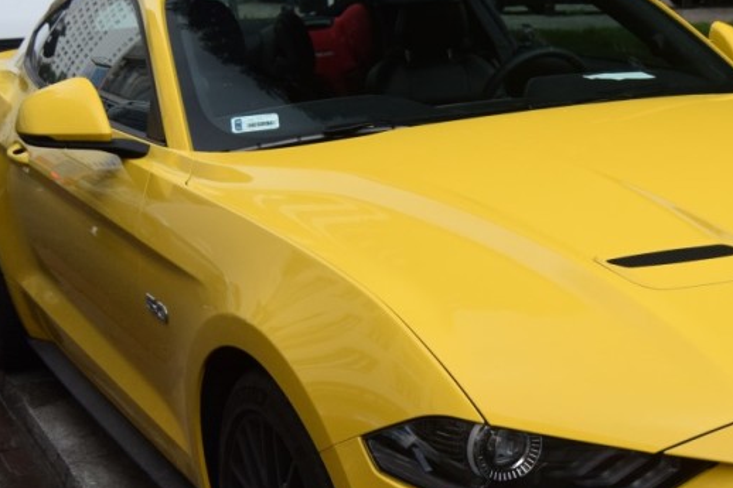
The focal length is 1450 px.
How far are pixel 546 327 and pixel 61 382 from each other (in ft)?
10.5

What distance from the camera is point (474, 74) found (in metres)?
4.06

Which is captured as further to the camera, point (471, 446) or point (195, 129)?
point (195, 129)

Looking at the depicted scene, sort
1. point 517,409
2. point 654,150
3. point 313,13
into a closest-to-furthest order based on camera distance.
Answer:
point 517,409, point 654,150, point 313,13

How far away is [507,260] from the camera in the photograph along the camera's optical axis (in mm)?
2732

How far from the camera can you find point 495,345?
2.48 meters

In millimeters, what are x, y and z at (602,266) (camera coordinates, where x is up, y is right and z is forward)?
(-41, 436, 2666)

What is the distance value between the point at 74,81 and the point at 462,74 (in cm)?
103

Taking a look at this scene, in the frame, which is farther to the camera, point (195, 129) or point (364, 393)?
point (195, 129)

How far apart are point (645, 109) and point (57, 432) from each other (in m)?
2.42

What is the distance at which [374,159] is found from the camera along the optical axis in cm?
346

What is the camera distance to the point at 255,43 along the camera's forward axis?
4002 millimetres

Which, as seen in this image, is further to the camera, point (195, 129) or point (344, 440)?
point (195, 129)

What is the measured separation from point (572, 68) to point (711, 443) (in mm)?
2052

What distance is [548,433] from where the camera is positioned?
7.69 feet

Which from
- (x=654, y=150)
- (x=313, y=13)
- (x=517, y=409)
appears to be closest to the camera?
(x=517, y=409)

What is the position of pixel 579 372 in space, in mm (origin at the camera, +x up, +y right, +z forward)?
(-215, 355, 2396)

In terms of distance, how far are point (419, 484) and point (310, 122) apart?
1.53 metres

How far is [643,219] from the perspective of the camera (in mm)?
2907

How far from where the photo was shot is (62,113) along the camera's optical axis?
12.5ft

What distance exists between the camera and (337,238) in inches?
117

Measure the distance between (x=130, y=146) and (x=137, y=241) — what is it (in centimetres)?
26

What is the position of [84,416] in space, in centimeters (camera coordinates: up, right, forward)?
(-62, -100, 529)
